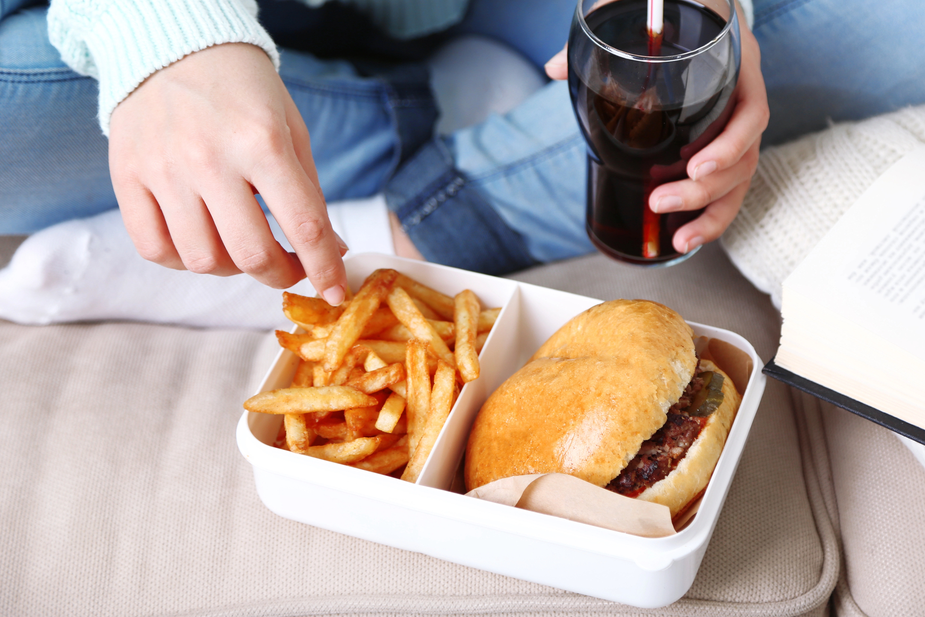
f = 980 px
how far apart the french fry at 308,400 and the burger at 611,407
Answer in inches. 5 in.
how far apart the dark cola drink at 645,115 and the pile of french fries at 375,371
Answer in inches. 6 in.
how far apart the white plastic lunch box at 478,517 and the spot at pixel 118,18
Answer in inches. 10 in.
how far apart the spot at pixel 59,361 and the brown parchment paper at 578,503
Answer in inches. 12 in.
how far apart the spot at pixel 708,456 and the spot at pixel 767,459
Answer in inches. 4 in.
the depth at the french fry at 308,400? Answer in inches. 16 in.
